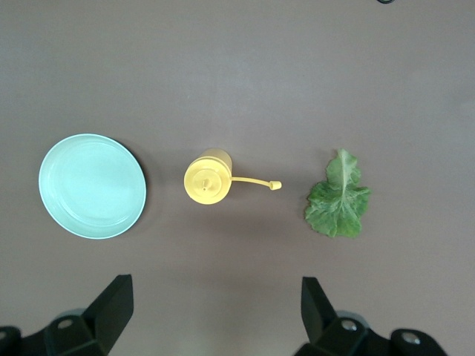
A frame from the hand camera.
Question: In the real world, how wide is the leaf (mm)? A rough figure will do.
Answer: 107

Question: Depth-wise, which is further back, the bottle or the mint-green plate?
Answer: mint-green plate

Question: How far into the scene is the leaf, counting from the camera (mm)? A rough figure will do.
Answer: 529

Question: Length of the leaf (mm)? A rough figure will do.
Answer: 160

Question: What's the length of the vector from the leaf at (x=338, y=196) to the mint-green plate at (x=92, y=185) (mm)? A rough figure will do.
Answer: 463

